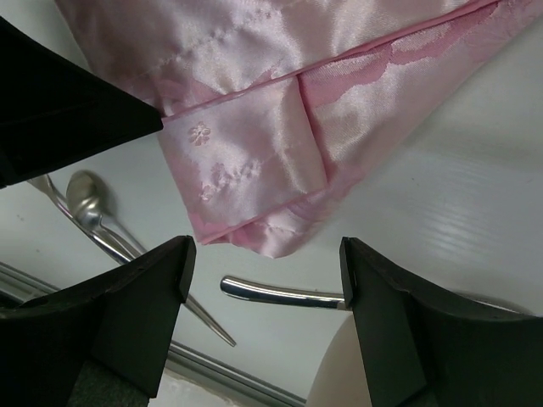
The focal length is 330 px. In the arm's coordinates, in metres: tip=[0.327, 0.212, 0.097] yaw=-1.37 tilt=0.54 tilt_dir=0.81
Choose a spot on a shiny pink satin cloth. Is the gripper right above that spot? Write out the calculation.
Shiny pink satin cloth: pixel (283, 97)
Where the gripper would land: (292, 208)
Gap right in the image ≈ -0.009 m
Gap up in the image ≈ 0.056 m
Image right, in the arm's axes = (cos(yaw), sin(yaw)) = (cos(-1.37), sin(-1.37)) = (0.199, -0.980)
Image up, in the arm's axes = (-sin(yaw), cos(yaw)) = (0.980, 0.199)
Move = gap right × image right + gap up × image up = -0.009 × (0.199, -0.980) + 0.056 × (0.980, 0.199) = (0.053, 0.020) m
Goal = tip + move = (0.327, 0.212) + (0.053, 0.020) = (0.380, 0.232) m
Length of the move = √(0.053² + 0.020²) = 0.057 m
Lined up (within 0.02 m)? 0.057 ≥ 0.02, so no
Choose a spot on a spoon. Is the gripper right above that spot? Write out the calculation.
Spoon: pixel (86, 198)
Where the gripper would land: (292, 208)
Gap right in the image ≈ -0.193 m
Gap up in the image ≈ -0.037 m (measured in the arm's xy plane; from this camera angle, the point appears above the landing spot)
Image right, in the arm's axes = (cos(yaw), sin(yaw)) = (cos(-1.37), sin(-1.37)) = (0.199, -0.980)
Image up, in the arm's axes = (-sin(yaw), cos(yaw)) = (0.980, 0.199)
Move = gap right × image right + gap up × image up = -0.193 × (0.199, -0.980) + (-0.037) × (0.980, 0.199) = (-0.075, 0.182) m
Goal = tip + move = (0.327, 0.212) + (-0.075, 0.182) = (0.252, 0.394) m
Length of the move = √((-0.075)² + 0.182²) = 0.197 m
Lined up (within 0.02 m)? 0.197 ≥ 0.02, so no
